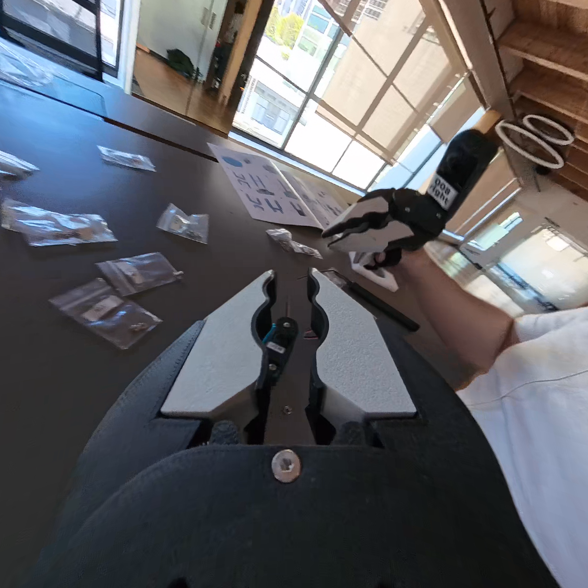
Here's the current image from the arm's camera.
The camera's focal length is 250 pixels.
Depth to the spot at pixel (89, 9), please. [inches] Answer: 58.9
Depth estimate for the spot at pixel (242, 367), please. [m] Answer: 0.076
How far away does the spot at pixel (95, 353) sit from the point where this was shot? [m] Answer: 0.179
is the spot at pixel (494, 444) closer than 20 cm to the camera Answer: no
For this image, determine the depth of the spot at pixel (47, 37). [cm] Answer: 145.4
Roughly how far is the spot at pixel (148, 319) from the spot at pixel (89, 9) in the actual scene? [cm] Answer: 243.7
